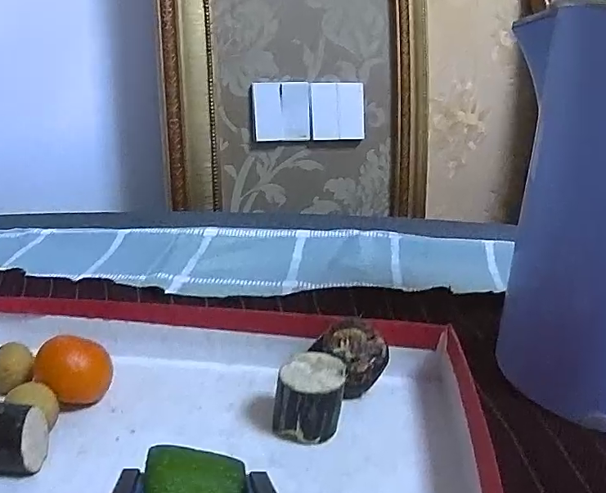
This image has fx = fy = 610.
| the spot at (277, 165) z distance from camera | 94.4 centimetres |
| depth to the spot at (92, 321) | 36.3 centimetres |
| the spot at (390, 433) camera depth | 29.7 centimetres |
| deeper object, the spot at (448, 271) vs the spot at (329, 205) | the spot at (329, 205) |
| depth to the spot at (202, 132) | 88.6 centimetres |
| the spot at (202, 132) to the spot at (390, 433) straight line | 67.3 centimetres |
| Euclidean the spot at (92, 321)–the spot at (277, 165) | 61.2 centimetres |
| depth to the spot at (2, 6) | 86.2 centimetres |
